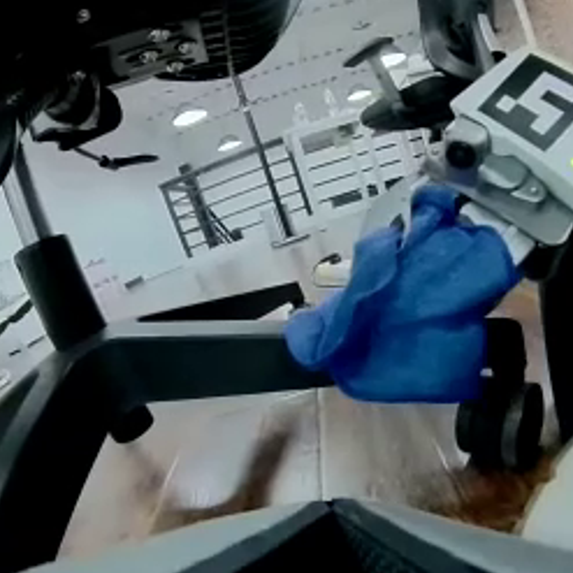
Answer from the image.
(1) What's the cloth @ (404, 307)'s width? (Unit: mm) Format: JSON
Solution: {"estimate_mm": 114}
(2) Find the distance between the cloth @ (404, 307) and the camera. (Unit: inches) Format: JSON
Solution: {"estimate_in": 6.5}
